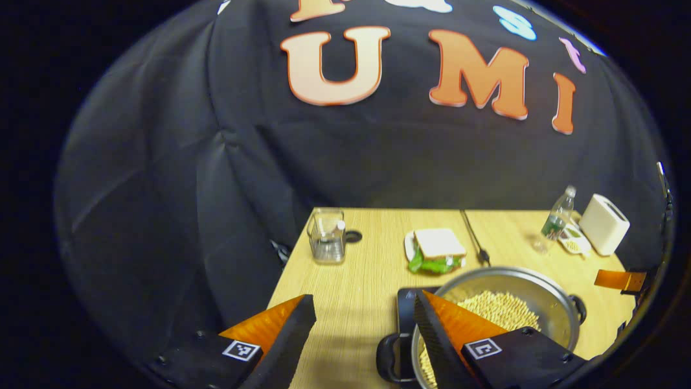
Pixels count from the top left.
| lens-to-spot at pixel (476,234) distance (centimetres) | 48.4 |
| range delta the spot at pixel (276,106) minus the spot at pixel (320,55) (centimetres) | 12.0 |
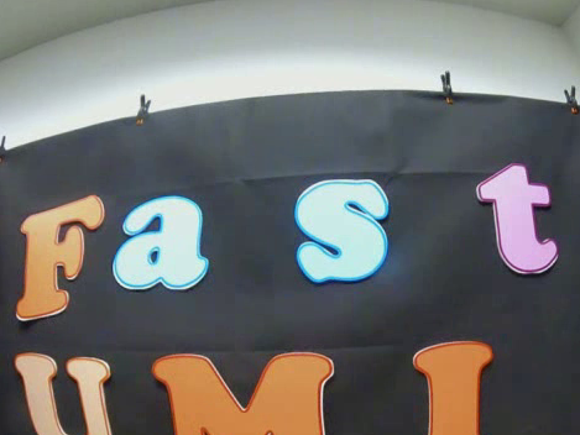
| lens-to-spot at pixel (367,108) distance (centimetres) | 81.6 |
